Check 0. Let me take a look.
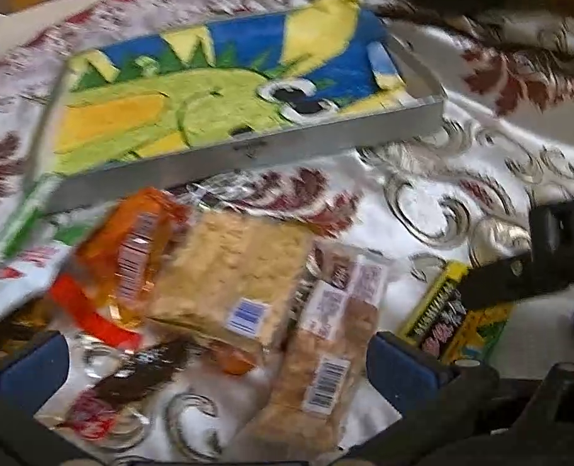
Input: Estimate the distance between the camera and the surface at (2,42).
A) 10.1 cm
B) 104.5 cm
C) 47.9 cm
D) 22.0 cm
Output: C
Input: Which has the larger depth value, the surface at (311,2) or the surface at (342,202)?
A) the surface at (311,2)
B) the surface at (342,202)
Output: A
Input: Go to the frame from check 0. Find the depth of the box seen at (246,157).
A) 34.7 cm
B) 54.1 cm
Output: A
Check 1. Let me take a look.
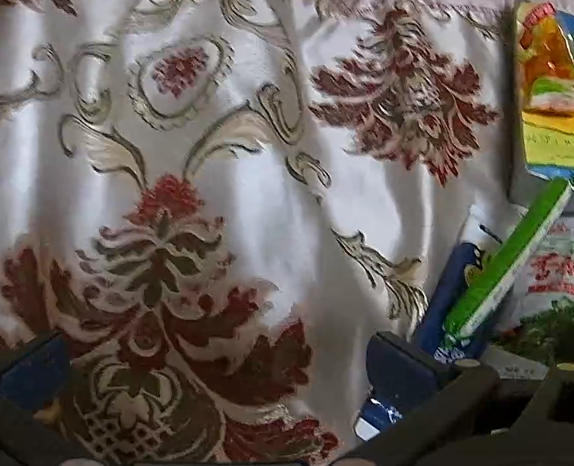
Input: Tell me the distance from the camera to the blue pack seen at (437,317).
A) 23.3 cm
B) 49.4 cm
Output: A
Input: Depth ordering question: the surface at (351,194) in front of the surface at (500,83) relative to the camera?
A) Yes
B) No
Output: A
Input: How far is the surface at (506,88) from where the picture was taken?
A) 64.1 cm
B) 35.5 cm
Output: B
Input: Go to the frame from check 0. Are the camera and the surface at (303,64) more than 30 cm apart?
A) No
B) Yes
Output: B
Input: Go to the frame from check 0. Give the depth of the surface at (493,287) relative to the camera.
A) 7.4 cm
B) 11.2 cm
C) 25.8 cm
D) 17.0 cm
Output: D
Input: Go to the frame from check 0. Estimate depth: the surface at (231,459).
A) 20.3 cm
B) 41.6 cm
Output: A
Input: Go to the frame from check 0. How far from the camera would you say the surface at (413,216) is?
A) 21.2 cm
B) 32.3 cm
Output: B
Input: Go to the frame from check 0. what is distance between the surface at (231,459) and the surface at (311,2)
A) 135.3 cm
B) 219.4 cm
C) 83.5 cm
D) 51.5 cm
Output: D
